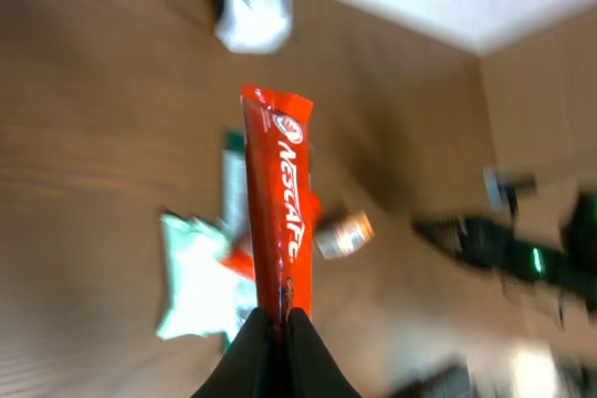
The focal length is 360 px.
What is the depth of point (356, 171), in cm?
63.8
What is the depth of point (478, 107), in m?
0.954
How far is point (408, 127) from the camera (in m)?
0.752
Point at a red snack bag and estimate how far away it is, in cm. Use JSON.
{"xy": [276, 111], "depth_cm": 9.7}
